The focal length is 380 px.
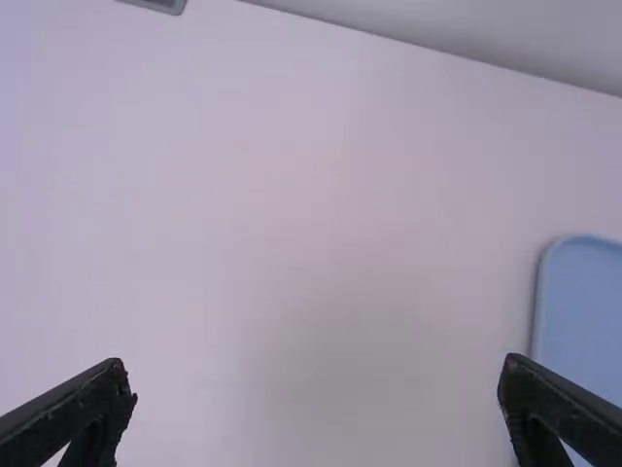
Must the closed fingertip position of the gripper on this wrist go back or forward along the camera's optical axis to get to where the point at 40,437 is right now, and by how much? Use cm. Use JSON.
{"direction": "back", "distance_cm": 2.9}

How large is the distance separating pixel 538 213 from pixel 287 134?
0.204m

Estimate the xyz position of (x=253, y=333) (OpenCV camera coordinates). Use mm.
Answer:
(-40, 64, 257)

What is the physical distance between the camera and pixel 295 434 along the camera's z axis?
242 mm

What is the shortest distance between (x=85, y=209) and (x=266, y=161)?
136mm

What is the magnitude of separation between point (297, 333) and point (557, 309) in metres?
0.186

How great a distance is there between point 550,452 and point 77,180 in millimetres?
311

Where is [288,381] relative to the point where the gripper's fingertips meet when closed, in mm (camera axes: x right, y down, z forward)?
(-17, 60, 156)

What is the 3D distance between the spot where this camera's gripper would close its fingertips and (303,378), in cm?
16.7

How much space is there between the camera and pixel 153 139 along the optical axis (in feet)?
0.951

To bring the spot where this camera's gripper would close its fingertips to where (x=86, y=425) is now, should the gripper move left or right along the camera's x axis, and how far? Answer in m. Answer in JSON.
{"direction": "left", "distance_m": 0.048}

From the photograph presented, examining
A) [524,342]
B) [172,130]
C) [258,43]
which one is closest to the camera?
[524,342]

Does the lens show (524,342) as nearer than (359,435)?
No

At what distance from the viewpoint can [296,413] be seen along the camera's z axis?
0.806ft

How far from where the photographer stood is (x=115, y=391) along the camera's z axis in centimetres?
8.9

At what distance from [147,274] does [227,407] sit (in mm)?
104

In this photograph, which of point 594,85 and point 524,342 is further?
point 594,85

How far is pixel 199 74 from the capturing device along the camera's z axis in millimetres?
308

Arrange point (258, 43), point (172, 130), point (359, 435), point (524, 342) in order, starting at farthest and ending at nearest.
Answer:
1. point (258, 43)
2. point (172, 130)
3. point (524, 342)
4. point (359, 435)

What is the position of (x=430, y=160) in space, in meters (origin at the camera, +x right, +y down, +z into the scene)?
(0.093, -0.061, 0.299)

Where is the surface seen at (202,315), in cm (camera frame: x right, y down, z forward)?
(-7.4, 5.3, 25.8)

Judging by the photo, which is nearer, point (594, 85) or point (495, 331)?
point (495, 331)

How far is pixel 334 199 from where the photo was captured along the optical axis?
0.938 feet

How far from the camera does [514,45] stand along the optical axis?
32.8 centimetres

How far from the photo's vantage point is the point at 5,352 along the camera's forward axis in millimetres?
245

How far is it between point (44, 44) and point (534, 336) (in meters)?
0.438

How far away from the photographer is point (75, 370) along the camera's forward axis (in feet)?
0.803
